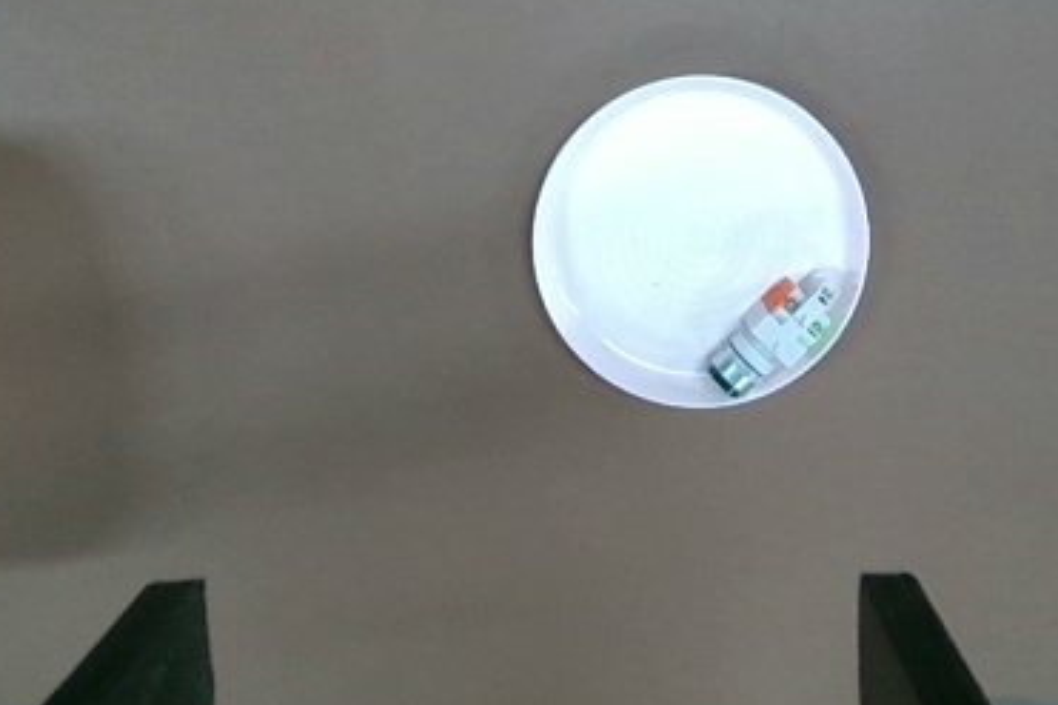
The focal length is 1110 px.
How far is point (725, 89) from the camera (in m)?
0.602
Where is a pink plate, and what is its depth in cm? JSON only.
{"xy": [660, 224], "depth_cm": 62.0}
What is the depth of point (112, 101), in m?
0.621
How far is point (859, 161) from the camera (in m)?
0.616
